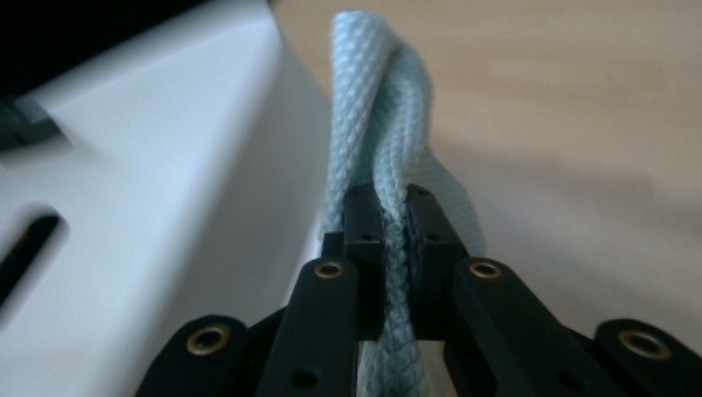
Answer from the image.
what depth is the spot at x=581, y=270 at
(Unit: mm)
Depth: 168 millimeters.

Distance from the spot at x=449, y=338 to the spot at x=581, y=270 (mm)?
Best guess: 128 millimeters.

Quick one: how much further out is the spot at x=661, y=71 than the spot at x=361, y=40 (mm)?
Around 99 millimeters deeper.

